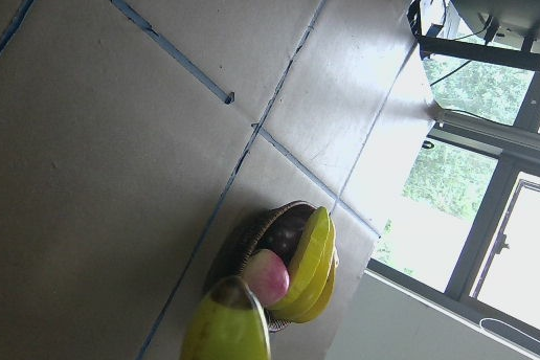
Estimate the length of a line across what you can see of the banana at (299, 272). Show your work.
Actual span ≈ 17.0 cm
Endpoints: (283, 309), (327, 211)
Span in the image = √((327 - 283)² + (309 - 211)²) = 107 px
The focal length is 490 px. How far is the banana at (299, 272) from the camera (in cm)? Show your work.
Depth = focal length · actual span / span in the image = 490 · 17.0 / 107 = 77.9 cm
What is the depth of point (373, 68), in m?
0.96
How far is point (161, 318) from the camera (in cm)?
66.4
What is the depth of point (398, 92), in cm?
110.3
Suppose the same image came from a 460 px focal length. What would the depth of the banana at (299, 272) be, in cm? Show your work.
Depth = focal length · actual span / span in the image = 460 · 17.0 / 107 = 73.1 cm
